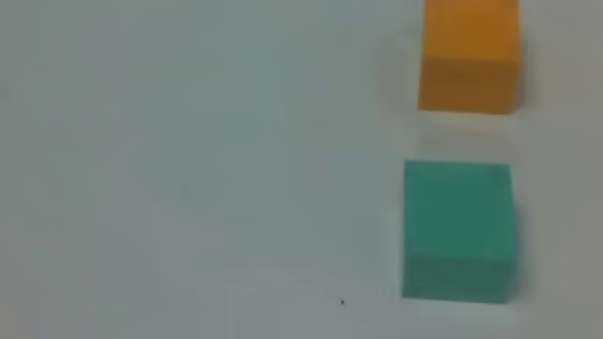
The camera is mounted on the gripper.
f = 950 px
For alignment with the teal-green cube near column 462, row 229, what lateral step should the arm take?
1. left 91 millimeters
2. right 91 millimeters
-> 2
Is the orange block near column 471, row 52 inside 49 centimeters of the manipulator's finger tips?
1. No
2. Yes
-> 2
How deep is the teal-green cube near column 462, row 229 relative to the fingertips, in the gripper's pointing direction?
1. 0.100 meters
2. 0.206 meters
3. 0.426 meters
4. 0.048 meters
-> 2
